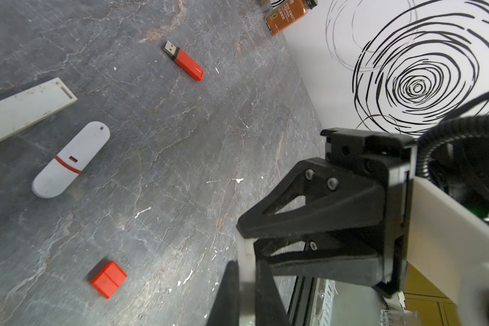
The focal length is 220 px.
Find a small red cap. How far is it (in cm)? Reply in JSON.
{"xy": [111, 276], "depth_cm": 15.2}
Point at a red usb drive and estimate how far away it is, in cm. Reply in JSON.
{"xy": [178, 55], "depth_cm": 24.9}
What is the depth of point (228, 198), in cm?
26.9
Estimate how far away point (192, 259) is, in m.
0.21
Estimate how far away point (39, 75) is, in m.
0.15
